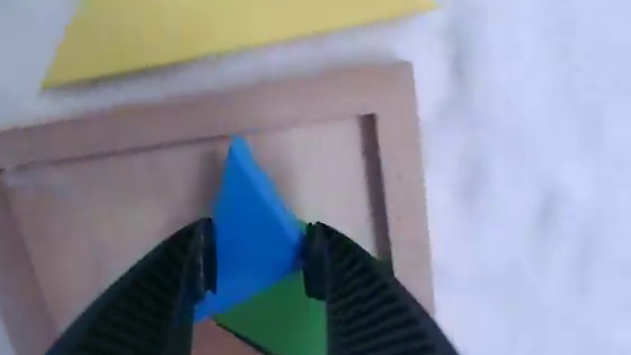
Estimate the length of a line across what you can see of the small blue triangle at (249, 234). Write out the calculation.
True size ≈ 2.1 cm
Opposite edges: (216, 228), (299, 244)
Apparent size = √((299 − 216)² + (244 − 228)²) = 85 px
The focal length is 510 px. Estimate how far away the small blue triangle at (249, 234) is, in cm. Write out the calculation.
Depth = focal length × true size / apparent size = 510 × 2.1 / 85 = 12.6 cm
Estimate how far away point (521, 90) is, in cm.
12.3
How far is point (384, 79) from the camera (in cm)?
11.7
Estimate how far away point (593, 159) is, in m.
0.126
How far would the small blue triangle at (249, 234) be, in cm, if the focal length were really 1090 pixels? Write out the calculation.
Depth = focal length × true size / apparent size = 1090 × 2.1 / 85 = 26.9 cm
